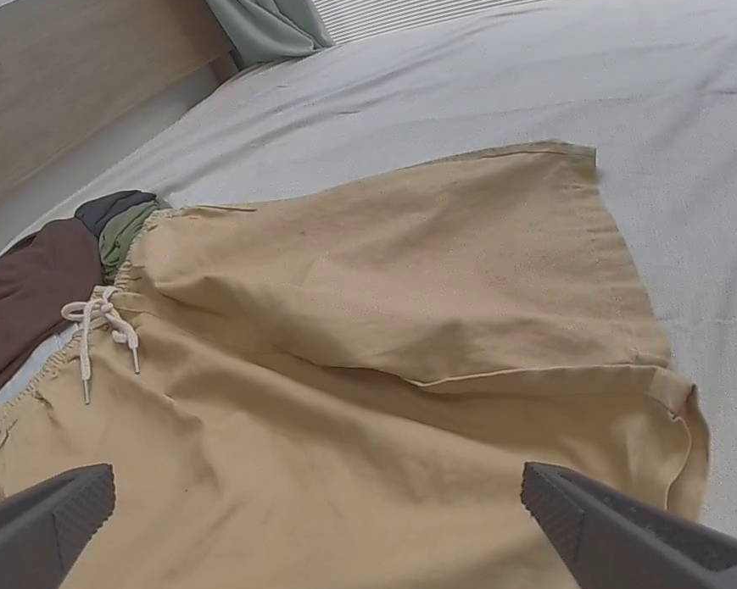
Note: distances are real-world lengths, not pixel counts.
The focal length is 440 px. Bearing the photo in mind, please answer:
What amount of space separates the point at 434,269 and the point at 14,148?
39.13 inches

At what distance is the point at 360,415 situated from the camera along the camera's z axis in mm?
225

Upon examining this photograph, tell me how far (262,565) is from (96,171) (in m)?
1.102

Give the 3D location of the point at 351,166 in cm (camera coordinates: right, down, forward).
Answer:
(-1.8, -14.3, 47.7)

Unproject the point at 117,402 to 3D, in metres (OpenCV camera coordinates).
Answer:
(-0.190, 0.087, 0.302)

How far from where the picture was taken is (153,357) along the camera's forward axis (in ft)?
1.030

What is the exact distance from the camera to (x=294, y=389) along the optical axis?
0.810 ft

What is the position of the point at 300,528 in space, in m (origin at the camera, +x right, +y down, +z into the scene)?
(-0.030, 0.112, 0.197)

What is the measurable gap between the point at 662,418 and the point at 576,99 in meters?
0.398

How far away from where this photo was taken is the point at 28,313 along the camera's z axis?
0.404 meters

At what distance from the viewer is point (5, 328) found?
15.33 inches

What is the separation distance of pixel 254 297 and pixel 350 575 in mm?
168

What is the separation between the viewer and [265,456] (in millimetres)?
231

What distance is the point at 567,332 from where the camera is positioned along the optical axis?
0.670 feet

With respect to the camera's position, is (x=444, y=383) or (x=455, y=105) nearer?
(x=444, y=383)

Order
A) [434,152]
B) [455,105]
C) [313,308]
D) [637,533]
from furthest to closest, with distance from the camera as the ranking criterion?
1. [455,105]
2. [434,152]
3. [313,308]
4. [637,533]

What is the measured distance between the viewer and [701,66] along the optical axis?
40.5cm

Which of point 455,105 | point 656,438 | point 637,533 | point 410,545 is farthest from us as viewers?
point 455,105

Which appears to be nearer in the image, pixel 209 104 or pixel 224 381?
pixel 224 381

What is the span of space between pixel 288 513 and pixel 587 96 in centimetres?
48.3

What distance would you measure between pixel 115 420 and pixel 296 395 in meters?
0.157

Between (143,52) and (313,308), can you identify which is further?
(143,52)

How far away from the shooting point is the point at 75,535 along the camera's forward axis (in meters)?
0.069
